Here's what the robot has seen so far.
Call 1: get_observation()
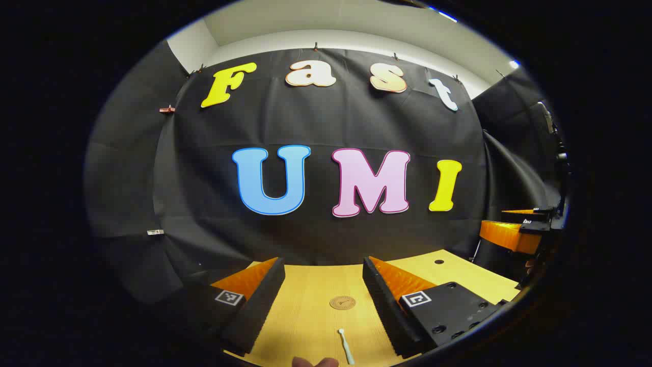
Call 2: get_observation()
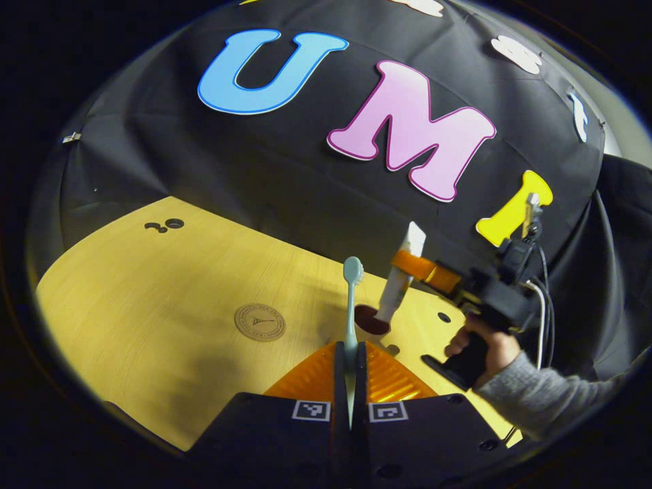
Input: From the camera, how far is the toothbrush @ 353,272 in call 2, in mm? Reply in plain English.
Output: Estimated at 173 mm.
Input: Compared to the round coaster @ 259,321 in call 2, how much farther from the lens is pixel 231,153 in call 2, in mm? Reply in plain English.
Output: I'd say 116 mm.
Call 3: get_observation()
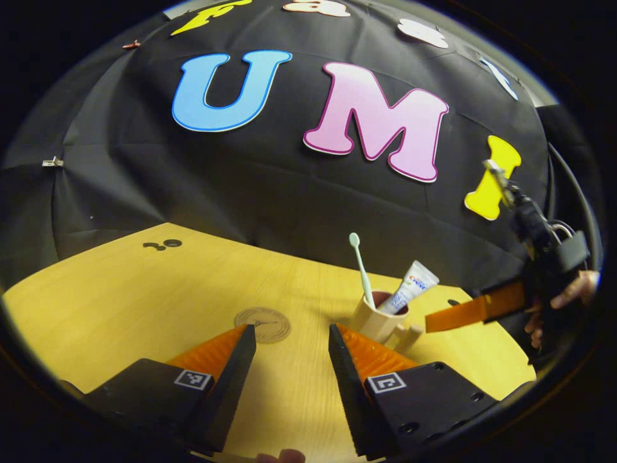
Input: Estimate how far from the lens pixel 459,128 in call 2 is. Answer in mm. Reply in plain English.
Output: 379 mm or so.
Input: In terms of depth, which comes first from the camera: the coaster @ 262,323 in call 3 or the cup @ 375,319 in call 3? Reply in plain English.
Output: The nearer one is the cup.
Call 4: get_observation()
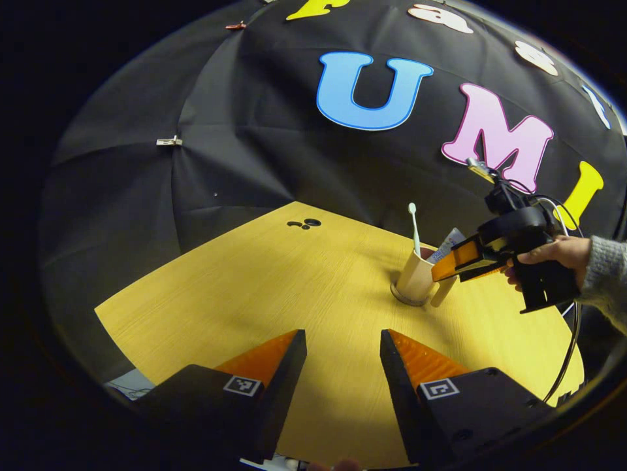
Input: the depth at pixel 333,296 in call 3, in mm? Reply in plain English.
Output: Roughly 428 mm from the viewpoint.
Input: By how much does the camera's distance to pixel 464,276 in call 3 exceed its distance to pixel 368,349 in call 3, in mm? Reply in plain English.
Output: It's 475 mm deeper.
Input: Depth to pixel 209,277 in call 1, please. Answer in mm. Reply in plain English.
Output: 544 mm or so.
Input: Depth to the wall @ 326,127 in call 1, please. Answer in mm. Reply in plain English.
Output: I'd estimate 629 mm.
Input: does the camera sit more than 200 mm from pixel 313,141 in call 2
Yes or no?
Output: Yes
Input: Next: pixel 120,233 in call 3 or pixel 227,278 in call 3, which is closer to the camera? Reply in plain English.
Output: Closer: pixel 227,278 in call 3
